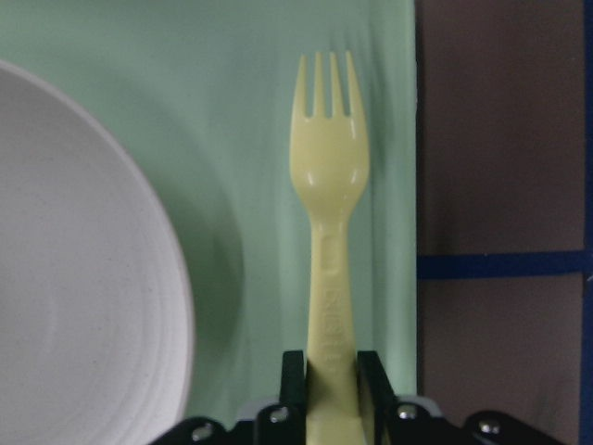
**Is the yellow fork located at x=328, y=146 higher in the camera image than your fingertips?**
Yes.

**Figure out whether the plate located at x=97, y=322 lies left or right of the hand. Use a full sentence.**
The plate located at x=97, y=322 lies to the gripper's left.

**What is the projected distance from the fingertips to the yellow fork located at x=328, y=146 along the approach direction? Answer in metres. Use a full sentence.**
Along the gripper's pointing direction, the yellow fork located at x=328, y=146 lies ahead of the fingertips by 0.011 m.

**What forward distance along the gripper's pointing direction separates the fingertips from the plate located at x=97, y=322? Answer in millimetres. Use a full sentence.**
Along the tool axis, the plate located at x=97, y=322 sits beyond the tool tip by 19 mm.

